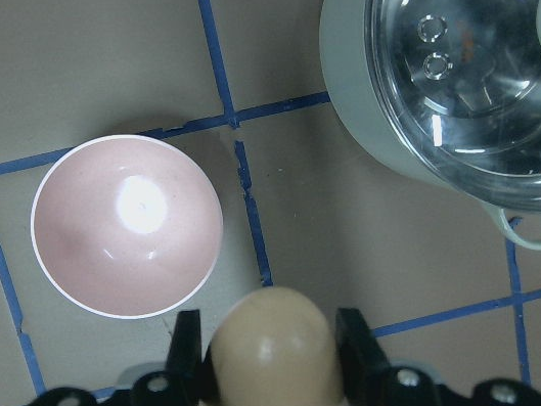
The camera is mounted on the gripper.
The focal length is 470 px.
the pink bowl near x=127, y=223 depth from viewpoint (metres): 0.43
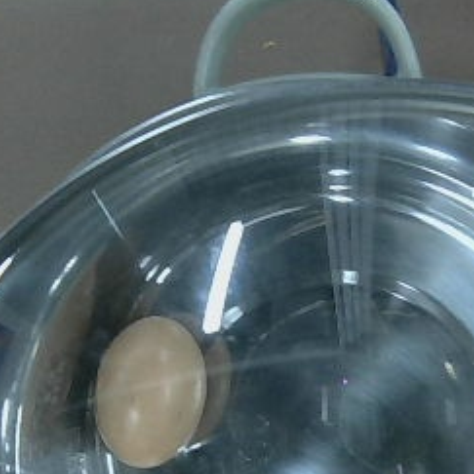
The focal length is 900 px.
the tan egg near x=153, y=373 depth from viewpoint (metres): 0.27
